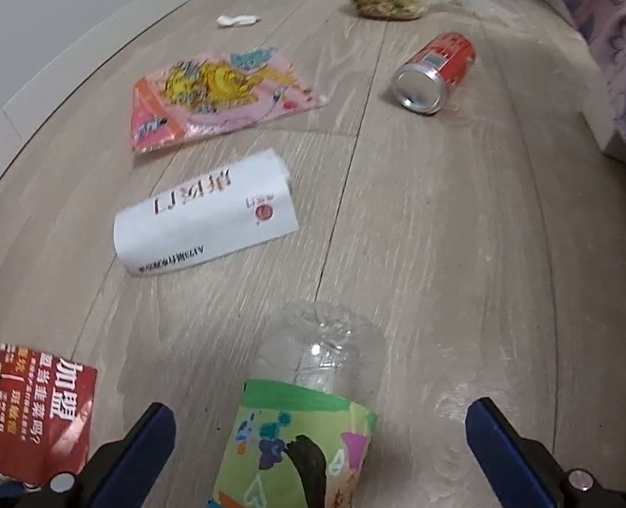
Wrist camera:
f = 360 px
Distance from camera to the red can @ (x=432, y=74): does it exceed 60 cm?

No

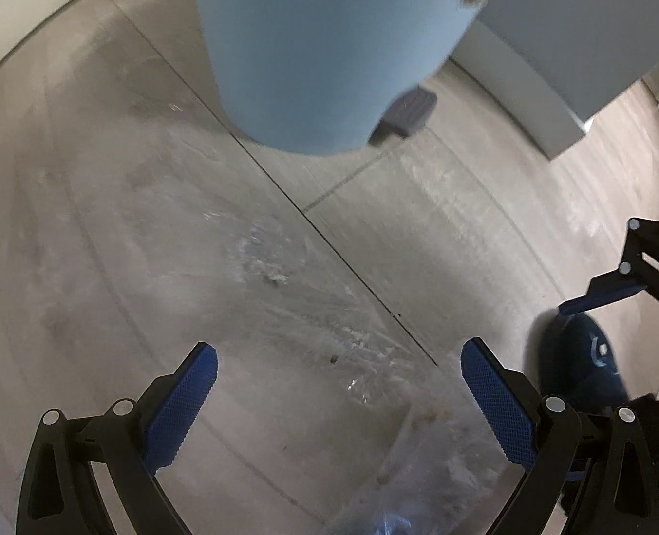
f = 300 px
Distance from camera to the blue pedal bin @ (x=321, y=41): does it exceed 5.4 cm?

Yes

